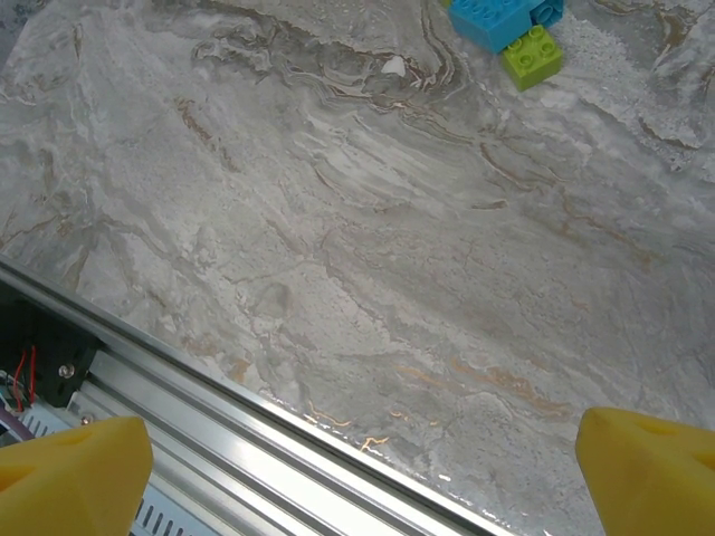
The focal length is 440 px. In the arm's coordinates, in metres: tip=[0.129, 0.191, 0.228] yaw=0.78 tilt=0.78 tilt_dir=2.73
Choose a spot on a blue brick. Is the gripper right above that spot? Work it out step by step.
Blue brick: at (493, 22)
Spot straight below the gripper: (474, 402)
Gap right in the image ≈ 0.040 m
Gap up in the image ≈ 0.255 m
Image right, in the arm's axes = (cos(yaw), sin(yaw)) = (cos(0.78), sin(0.78)) = (0.711, 0.703)
Image up, in the arm's axes = (-sin(yaw), cos(yaw)) = (-0.703, 0.711)
Move = gap right × image right + gap up × image up = 0.040 × (0.711, 0.703) + 0.255 × (-0.703, 0.711) = (-0.151, 0.209) m
Goal = tip + move = (0.129, 0.191) + (-0.151, 0.209) = (-0.022, 0.400) m
Length of the move = √((-0.151)² + 0.209²) = 0.258 m
Lined up (within 0.02 m)? 0.258 ≥ 0.02, so no
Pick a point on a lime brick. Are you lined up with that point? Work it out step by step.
Lime brick: at (532, 58)
Spot straight below the gripper: (474, 402)
Gap right in the image ≈ 0.062 m
Gap up in the image ≈ 0.231 m
Image right, in the arm's axes = (cos(yaw), sin(yaw)) = (cos(0.78), sin(0.78)) = (0.711, 0.703)
Image up, in the arm's axes = (-sin(yaw), cos(yaw)) = (-0.703, 0.711)
Move = gap right × image right + gap up × image up = 0.062 × (0.711, 0.703) + 0.231 × (-0.703, 0.711) = (-0.118, 0.208) m
Goal = tip + move = (0.129, 0.191) + (-0.118, 0.208) = (0.011, 0.399) m
Length of the move = √((-0.118)² + 0.208²) = 0.239 m
Lined up (within 0.02 m)? 0.239 ≥ 0.02, so no
